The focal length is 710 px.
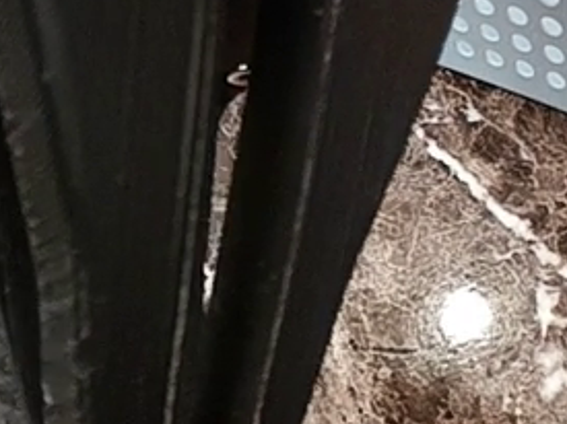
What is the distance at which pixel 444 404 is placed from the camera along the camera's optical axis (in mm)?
241

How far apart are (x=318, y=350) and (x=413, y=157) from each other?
250mm

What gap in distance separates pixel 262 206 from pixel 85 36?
0.073ft

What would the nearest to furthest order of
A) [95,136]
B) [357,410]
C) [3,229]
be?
[95,136]
[3,229]
[357,410]

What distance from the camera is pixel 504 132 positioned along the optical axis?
0.296 meters

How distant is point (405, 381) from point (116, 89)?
22.3cm

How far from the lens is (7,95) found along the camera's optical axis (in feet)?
0.156

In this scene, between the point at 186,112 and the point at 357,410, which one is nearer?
the point at 186,112

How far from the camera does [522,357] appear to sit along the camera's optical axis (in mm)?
242

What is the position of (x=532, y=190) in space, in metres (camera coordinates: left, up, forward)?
(-0.102, 0.008, 0.277)

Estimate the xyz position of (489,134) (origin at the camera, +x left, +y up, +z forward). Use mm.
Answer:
(-90, 32, 299)

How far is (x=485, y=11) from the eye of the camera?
26.6 centimetres

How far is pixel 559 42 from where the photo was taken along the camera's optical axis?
0.827 feet

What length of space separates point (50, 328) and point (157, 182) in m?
0.014

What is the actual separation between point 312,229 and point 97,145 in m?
0.020

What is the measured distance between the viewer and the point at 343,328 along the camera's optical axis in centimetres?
27.0

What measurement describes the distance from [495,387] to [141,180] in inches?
8.59

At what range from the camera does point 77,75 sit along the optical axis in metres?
0.044

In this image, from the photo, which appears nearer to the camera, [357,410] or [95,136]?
[95,136]

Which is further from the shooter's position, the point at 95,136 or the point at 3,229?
the point at 3,229

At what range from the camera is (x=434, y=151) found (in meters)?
0.302

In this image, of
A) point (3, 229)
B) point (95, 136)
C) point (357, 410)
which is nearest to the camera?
point (95, 136)

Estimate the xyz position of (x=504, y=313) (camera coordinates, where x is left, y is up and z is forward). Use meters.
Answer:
(-0.082, -0.037, 0.253)
